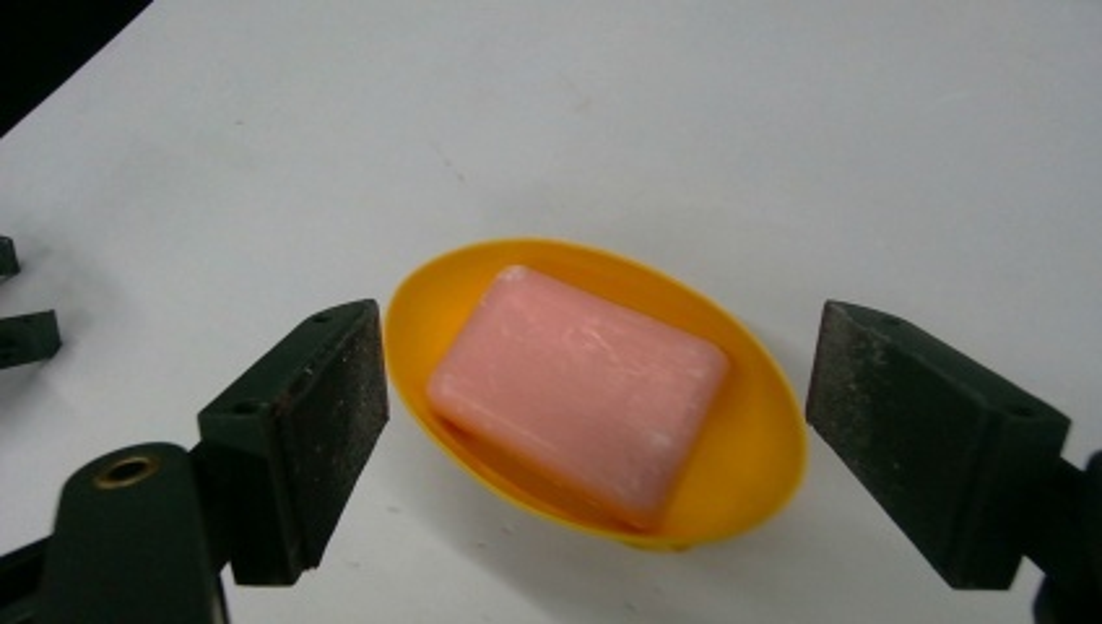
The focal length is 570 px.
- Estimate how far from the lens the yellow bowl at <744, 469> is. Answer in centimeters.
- 14.9 centimeters
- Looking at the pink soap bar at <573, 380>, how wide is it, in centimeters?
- 5.1 centimeters
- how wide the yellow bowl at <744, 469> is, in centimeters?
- 7.5 centimeters
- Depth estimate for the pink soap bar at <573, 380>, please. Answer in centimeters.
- 15.7 centimeters
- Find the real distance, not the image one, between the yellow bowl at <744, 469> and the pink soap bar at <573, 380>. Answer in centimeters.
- 5.1 centimeters
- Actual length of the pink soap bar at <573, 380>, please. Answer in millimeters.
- 73 millimeters
